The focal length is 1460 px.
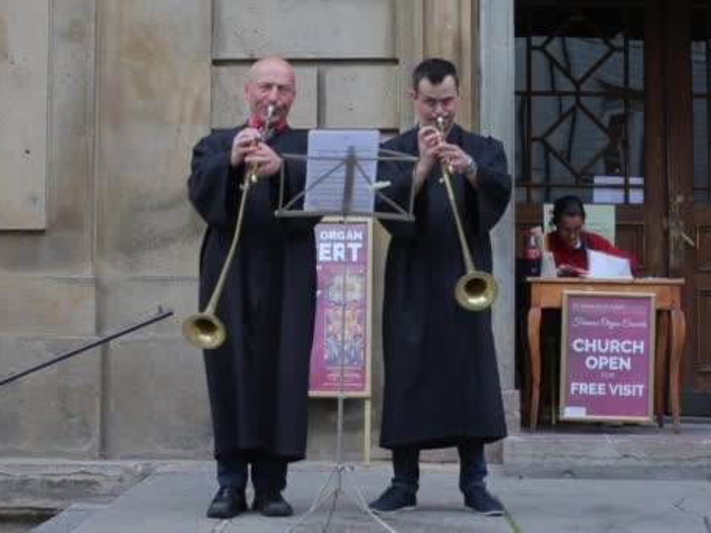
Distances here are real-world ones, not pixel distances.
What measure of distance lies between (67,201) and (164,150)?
0.64 meters

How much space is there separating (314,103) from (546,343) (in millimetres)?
2096

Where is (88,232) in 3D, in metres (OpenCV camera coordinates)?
(-1.56, -0.20, 8.48)

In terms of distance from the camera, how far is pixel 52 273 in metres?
8.48

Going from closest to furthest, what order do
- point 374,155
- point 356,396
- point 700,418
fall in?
point 374,155, point 356,396, point 700,418

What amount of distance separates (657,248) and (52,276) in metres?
4.14

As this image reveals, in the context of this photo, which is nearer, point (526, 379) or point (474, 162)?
point (474, 162)

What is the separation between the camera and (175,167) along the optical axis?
333 inches

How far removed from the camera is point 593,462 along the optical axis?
8.19 metres

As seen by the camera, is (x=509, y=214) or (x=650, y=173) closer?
(x=509, y=214)

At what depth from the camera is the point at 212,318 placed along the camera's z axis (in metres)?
5.85

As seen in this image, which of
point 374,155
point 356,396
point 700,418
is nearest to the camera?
point 374,155

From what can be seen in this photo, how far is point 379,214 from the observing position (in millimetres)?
5821

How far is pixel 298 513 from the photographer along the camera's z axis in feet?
20.9

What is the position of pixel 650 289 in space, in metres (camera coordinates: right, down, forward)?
(1.76, 0.13, 8.72)

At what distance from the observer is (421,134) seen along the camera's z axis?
587 centimetres

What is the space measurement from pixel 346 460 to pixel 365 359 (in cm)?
59

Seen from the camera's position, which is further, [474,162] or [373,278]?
[373,278]

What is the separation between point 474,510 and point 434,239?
119 cm

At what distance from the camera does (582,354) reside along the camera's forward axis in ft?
28.4

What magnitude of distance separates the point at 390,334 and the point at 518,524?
3.18 feet

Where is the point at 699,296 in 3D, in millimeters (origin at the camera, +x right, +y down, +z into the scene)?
(2351, 208, 9987)

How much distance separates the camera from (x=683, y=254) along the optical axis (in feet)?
32.8
